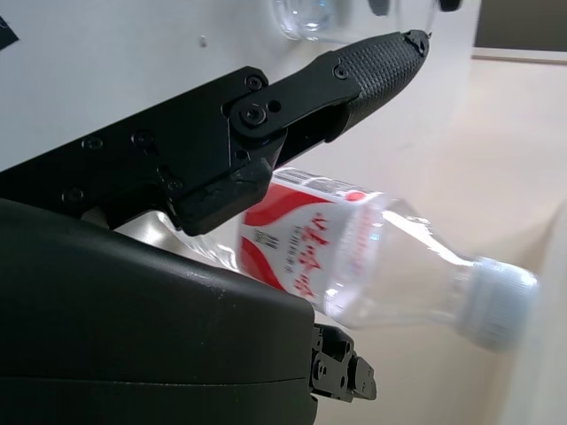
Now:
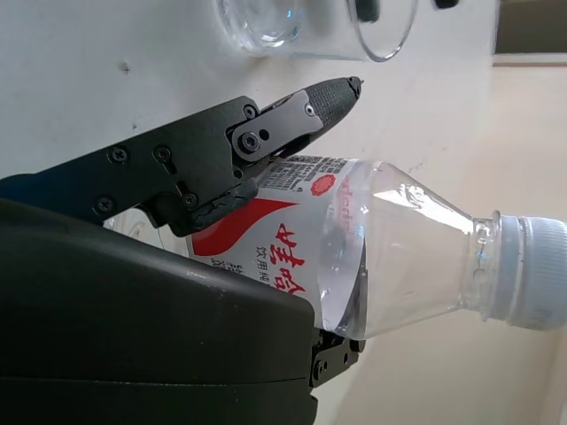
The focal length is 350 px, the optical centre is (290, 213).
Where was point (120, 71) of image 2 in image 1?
[198, 45]
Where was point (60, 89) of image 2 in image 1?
[158, 59]
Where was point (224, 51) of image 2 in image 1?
[271, 33]
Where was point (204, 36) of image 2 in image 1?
[258, 19]
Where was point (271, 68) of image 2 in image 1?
[303, 50]
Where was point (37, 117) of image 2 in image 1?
[141, 81]
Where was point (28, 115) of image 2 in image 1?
[136, 79]
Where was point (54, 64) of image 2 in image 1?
[156, 37]
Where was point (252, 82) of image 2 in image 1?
[289, 62]
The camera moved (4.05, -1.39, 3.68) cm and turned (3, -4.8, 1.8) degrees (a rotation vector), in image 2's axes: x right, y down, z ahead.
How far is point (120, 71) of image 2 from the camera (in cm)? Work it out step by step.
Same point in image 1: (198, 45)
Lens distortion: small
With the camera's turn undone = (198, 45) rotated by (-3, 4.8, -1.8) degrees = (226, 72)
Shift in x = 226 − 120 = 106 px
Pixels from centre = 226 − 290 = -64 px
Depth = (focal length × move right − pixels from centre × move ahead) ÷ shift = (350 × 4.05 − (-64) × 3.68) ÷ 106 = (1417.5 − (-235.52)) ÷ 106 = 1653.02 ÷ 106 = 15.6 cm
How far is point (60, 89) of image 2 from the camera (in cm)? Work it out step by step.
Same point in image 1: (158, 59)
Lens distortion: small
With the camera's turn undone = (158, 59) rotated by (-3, 4.8, -1.8) degrees = (189, 88)
Shift in x = 189 − 60 = 129 px
Pixels from centre = 189 − 290 = -101 px
Depth = (focal length × move right − pixels from centre × move ahead) ÷ shift = (350 × 4.05 − (-101) × 3.68) ÷ 129 = (1417.5 − (-371.68)) ÷ 129 = 1789.18 ÷ 129 = 13.9 cm
